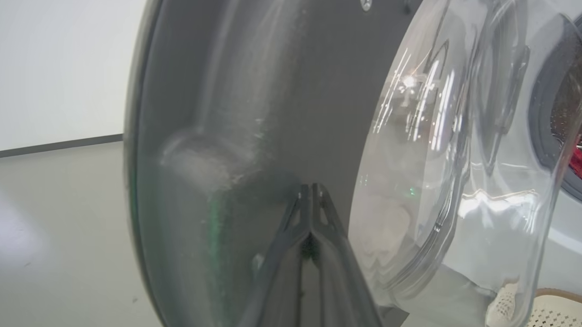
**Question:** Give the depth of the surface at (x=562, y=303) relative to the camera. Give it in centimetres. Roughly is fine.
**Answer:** 41

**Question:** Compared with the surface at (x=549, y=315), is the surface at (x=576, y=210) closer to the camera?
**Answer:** Yes.

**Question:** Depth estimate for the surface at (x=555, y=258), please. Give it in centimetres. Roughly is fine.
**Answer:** 41

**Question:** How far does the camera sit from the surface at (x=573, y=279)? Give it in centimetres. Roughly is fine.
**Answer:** 40

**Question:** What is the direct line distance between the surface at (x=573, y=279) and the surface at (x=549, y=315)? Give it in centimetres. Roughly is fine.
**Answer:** 8

